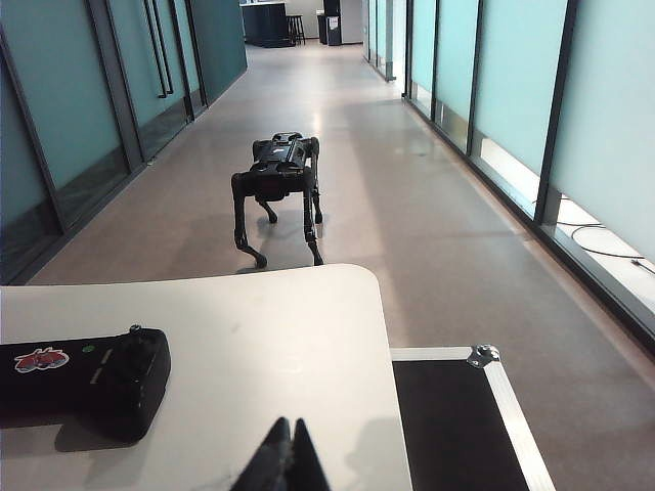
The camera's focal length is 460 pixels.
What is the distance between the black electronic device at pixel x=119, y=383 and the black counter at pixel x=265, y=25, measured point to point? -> Roughly 8.293 metres
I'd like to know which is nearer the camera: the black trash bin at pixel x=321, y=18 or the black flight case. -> The black flight case
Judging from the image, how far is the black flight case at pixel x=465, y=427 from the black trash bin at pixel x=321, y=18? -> Roughly 8.085 metres
